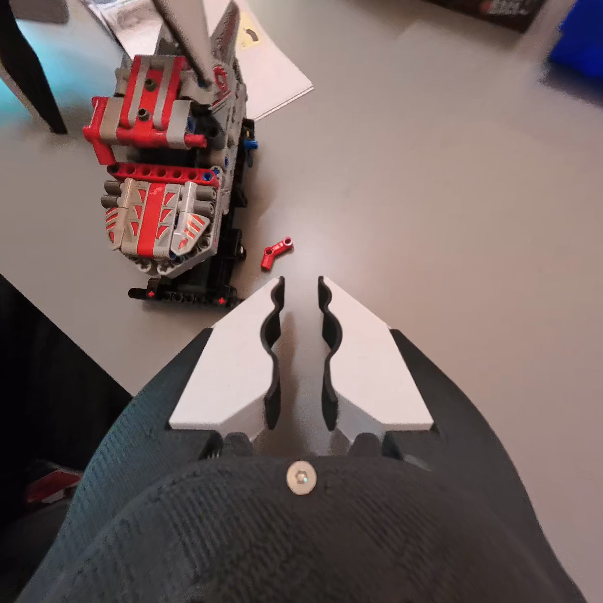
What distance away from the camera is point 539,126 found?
20.8cm

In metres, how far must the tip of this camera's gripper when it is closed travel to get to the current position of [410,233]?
0.099

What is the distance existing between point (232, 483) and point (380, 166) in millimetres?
229

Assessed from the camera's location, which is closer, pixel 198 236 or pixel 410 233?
pixel 198 236

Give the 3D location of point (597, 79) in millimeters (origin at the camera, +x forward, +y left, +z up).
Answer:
(216, -253, 189)

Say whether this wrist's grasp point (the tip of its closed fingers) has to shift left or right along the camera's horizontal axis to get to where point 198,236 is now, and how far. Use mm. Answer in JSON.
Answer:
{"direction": "left", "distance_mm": 51}

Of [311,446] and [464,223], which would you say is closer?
[311,446]

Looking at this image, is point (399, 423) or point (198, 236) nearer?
point (399, 423)

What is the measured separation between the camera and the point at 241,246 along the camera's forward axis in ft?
0.602

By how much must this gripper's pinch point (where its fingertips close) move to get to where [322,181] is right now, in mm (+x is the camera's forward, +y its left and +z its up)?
(55, -17, 84)

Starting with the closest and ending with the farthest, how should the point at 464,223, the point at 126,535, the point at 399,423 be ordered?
the point at 126,535 → the point at 399,423 → the point at 464,223

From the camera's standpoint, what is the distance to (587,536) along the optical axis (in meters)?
0.140

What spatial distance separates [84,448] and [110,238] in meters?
0.249

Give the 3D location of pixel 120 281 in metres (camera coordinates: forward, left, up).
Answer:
(0.195, 0.139, 0.015)

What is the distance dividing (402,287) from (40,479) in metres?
0.391

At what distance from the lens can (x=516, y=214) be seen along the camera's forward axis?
191mm

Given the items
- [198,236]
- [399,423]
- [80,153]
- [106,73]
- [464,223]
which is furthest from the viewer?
[106,73]

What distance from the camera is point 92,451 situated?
0.253m

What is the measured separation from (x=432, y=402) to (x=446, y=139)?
232 millimetres

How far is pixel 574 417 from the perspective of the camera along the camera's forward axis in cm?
15.5

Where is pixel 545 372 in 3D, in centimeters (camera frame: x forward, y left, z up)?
(16.2, -15.6, -4.6)

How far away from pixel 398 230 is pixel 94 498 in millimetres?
206

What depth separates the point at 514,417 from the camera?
156 mm

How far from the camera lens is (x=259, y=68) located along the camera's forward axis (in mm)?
242

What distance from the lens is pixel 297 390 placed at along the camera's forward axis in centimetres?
16.8

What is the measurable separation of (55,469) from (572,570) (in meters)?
0.411

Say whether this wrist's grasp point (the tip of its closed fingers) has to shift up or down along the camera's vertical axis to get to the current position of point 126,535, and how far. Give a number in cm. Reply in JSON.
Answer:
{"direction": "down", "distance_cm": 5.4}
